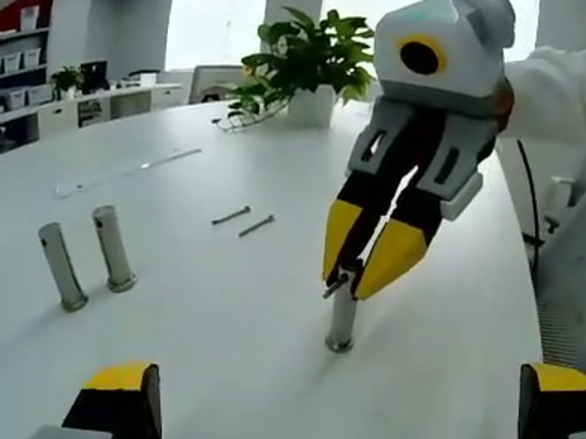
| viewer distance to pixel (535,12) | 146.4 cm |
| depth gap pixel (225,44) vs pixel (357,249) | 294.6 cm |
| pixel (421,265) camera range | 29.0 cm |
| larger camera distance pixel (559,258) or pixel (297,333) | pixel (559,258) |
